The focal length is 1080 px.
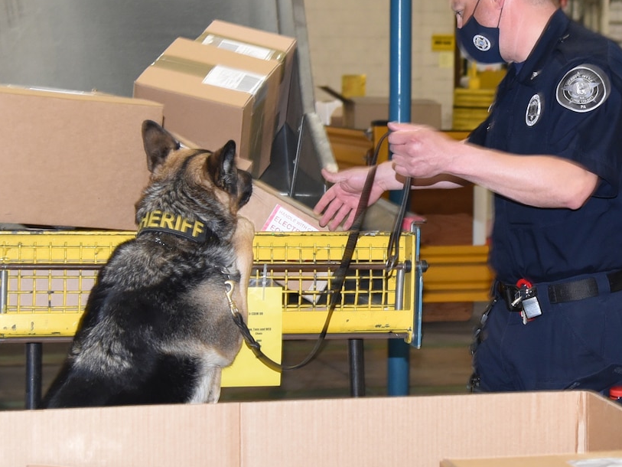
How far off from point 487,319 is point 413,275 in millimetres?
292

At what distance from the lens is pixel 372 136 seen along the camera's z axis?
8158 millimetres

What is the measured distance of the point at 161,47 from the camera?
509 centimetres

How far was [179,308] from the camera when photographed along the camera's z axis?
2.65 metres

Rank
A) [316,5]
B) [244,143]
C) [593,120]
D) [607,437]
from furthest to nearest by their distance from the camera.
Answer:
[316,5] > [244,143] > [593,120] > [607,437]

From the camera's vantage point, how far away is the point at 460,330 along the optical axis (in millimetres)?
7467

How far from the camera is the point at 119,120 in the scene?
3.07 m

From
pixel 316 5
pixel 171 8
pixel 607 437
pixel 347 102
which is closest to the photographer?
pixel 607 437

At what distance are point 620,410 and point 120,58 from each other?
13.2ft

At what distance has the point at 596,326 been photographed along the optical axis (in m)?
2.53

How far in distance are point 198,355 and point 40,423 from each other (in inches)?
52.1

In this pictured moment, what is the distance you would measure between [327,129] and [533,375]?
7.43 metres

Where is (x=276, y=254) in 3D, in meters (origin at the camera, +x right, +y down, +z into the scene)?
(-0.09, 0.06, 2.93)

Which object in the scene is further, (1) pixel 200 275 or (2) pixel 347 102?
(2) pixel 347 102

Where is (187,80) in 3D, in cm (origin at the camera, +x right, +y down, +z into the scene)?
(-42, -52, 360)

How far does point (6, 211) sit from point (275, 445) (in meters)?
1.85

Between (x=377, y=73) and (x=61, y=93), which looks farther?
(x=377, y=73)

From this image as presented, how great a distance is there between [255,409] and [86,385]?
1262 mm

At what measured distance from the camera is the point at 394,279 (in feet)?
9.76

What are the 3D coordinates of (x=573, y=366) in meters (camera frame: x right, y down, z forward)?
(0.62, 0.31, 2.54)

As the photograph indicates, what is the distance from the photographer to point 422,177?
95.7 inches

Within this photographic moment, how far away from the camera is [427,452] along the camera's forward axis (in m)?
1.38

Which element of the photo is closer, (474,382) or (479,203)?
(474,382)
